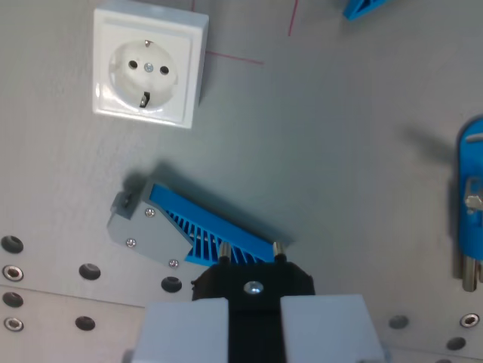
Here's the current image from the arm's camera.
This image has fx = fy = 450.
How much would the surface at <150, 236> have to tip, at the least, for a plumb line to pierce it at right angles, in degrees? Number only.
1
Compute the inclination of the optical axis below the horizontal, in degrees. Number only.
62
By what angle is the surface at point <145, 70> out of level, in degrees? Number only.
8
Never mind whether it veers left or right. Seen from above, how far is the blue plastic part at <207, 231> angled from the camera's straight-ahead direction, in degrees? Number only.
56
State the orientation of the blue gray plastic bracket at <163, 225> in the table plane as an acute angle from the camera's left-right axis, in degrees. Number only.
30
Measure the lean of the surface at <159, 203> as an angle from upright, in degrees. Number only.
1
